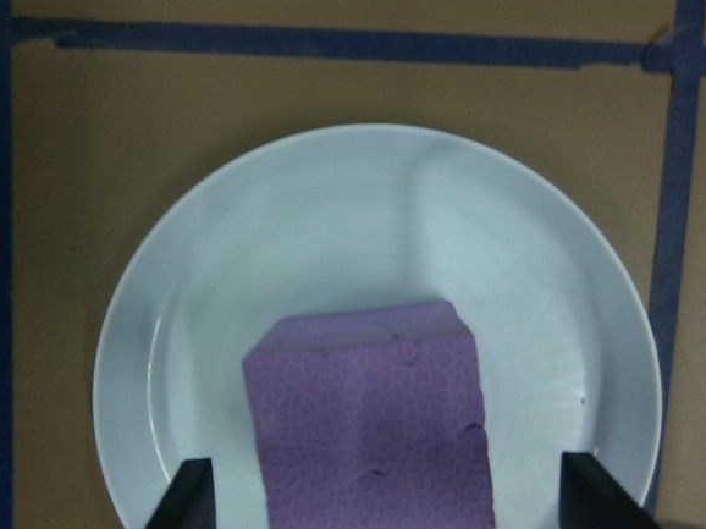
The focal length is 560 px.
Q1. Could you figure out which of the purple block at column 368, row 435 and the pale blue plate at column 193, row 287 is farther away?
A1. I think the pale blue plate.

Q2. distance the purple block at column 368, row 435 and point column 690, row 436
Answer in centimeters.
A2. About 14.1 cm apart.

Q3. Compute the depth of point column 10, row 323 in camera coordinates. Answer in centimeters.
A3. 22.4 cm from the camera.

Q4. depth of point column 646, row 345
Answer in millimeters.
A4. 204 mm or so.

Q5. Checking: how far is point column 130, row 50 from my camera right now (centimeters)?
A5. Approximately 21.5 cm.

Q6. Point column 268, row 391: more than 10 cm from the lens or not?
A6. yes

